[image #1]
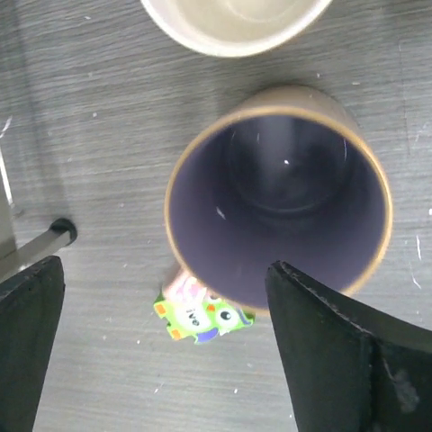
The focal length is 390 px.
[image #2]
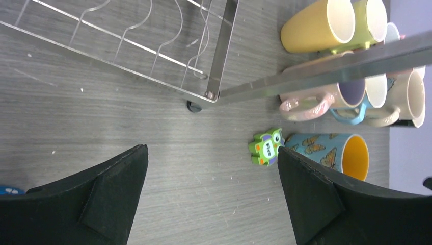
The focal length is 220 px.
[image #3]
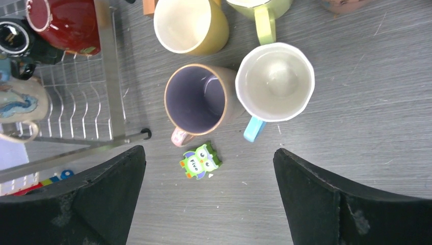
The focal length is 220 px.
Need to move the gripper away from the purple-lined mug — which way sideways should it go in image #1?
Left
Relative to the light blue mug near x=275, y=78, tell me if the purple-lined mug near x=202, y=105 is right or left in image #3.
Left
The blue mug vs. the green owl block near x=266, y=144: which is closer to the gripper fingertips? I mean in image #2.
The green owl block
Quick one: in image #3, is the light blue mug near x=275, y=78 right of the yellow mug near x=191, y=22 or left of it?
Right
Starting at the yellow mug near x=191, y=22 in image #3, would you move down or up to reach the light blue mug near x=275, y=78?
Down
